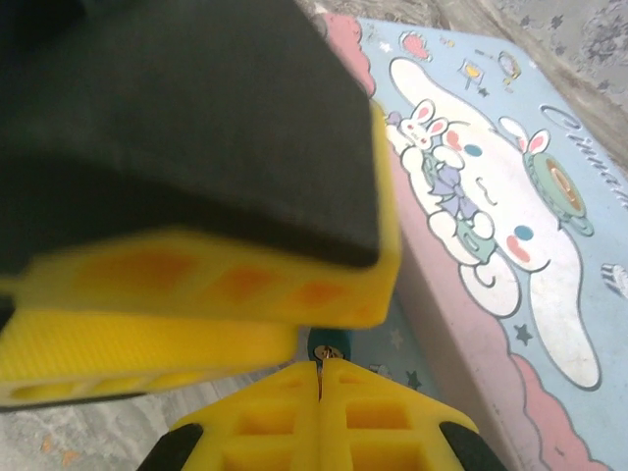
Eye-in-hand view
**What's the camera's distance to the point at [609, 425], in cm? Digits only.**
9.6

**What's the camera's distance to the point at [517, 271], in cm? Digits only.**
11.1

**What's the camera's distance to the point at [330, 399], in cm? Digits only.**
7.2

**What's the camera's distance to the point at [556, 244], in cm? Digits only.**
12.3

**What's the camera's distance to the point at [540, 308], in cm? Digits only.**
10.7

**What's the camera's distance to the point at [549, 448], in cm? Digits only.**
8.8

